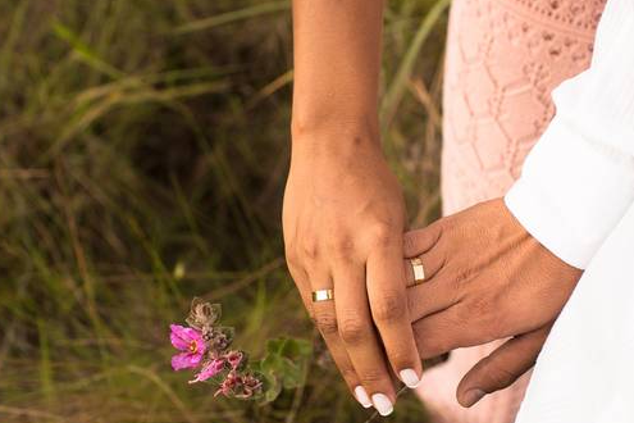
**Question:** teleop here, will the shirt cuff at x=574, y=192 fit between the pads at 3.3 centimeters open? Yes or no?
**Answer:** No.

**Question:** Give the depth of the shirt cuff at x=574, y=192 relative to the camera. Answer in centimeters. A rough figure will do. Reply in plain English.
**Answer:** About 52 centimeters from the camera.

